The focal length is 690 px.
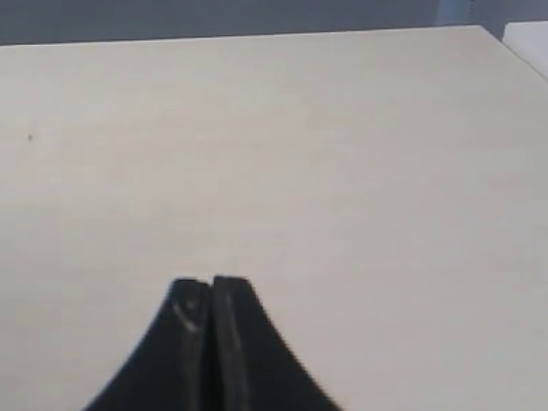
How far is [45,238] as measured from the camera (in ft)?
1.291

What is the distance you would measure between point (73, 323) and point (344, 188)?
0.628 feet

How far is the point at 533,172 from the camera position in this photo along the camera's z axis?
472 millimetres

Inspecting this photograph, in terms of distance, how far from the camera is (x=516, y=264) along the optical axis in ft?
1.307

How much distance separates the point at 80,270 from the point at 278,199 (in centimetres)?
13.1

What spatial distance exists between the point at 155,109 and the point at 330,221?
178 mm

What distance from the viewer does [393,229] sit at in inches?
16.38

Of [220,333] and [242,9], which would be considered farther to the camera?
[242,9]

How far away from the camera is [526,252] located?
1.335 ft

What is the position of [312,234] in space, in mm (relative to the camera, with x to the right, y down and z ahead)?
(22, 17, 410)

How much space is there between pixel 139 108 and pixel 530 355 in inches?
12.45

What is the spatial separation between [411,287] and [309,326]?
63 millimetres

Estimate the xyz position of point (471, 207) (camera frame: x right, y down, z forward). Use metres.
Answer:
(0.120, 0.001, 0.437)

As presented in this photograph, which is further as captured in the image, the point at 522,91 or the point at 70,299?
the point at 522,91

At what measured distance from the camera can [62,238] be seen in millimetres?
395

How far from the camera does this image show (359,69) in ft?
1.924

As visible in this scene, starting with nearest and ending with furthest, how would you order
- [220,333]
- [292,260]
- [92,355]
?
[220,333] < [92,355] < [292,260]

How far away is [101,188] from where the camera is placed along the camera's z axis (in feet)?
1.431

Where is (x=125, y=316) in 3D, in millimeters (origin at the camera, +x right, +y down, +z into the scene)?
(-75, 56, 350)

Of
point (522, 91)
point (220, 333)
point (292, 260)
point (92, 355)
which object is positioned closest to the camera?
point (220, 333)

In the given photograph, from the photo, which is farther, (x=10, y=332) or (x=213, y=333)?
(x=10, y=332)

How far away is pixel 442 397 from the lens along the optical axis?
0.324 m
